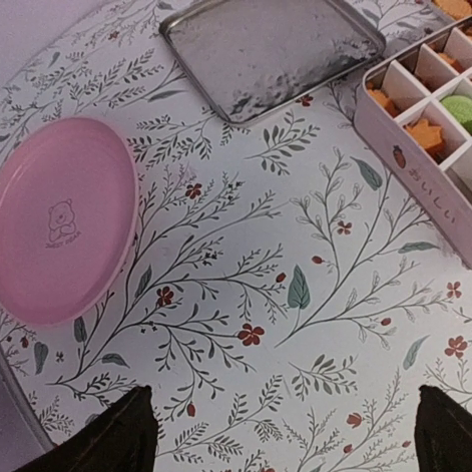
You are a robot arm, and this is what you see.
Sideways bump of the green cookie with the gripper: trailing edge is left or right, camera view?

Left.

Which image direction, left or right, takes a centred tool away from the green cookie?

Left.

